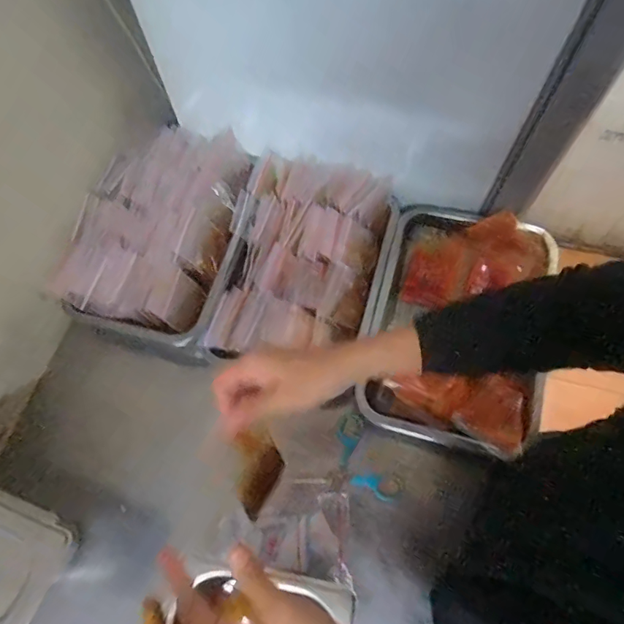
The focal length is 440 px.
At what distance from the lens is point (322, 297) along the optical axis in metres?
0.562

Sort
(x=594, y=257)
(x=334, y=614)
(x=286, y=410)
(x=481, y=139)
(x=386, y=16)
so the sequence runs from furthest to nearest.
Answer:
(x=594, y=257)
(x=481, y=139)
(x=386, y=16)
(x=334, y=614)
(x=286, y=410)

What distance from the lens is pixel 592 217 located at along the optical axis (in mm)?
1359

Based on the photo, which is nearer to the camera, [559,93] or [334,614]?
[334,614]

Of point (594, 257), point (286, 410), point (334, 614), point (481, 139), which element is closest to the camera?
point (286, 410)

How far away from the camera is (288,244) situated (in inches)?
23.09

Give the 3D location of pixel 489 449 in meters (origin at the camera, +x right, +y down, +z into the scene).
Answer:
(0.199, 0.153, 0.497)

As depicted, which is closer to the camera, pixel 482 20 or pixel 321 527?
pixel 482 20

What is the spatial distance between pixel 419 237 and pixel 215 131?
1.103 ft

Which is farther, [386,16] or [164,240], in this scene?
[164,240]

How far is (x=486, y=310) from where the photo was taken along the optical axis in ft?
1.226

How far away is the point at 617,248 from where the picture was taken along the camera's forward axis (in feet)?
4.657

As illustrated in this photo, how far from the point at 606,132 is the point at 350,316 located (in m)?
0.982

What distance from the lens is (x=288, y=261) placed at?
1.870ft

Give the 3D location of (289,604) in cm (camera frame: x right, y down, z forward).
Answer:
(-1.5, 19.3, 29.4)

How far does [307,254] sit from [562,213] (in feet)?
3.723

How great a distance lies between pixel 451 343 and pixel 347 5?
390mm

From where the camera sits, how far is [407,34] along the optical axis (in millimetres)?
494

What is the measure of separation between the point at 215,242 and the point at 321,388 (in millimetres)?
328

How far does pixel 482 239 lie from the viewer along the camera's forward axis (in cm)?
59.6

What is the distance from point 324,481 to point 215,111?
21.00 inches

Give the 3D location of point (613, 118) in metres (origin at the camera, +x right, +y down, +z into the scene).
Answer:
(0.723, -0.466, 1.067)

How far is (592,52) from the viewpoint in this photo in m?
0.457
